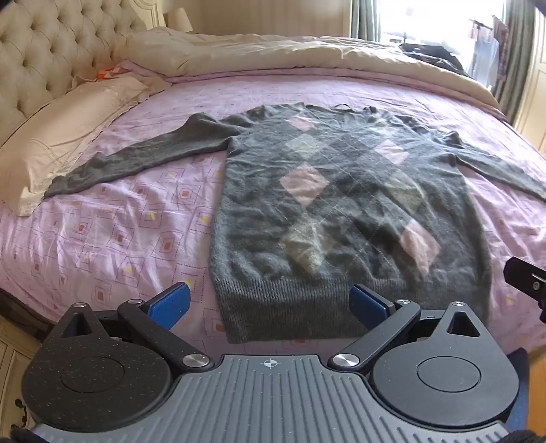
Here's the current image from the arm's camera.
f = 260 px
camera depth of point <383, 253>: 256 millimeters
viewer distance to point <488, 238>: 251 millimeters
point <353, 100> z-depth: 571 millimeters
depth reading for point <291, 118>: 466 millimeters
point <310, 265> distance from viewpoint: 249 millimeters
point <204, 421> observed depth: 41 millimeters
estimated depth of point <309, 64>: 767 millimeters
